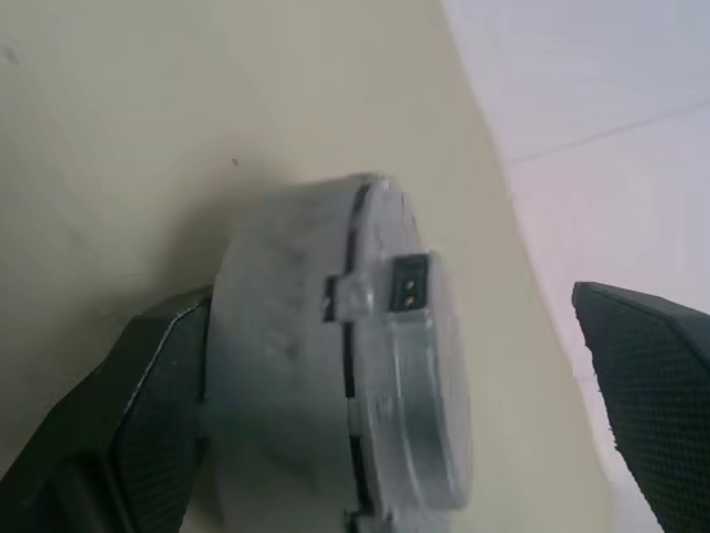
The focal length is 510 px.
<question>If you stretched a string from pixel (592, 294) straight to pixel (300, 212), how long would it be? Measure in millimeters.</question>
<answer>Approximately 57 mm.</answer>
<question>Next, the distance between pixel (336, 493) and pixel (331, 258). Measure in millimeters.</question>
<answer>Approximately 37 mm.</answer>
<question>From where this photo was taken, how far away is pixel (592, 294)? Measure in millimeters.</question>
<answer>Approximately 94 mm.</answer>
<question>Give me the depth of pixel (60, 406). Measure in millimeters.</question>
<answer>Approximately 63 mm.</answer>
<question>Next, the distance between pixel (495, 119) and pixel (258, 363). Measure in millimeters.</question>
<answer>Approximately 506 mm.</answer>
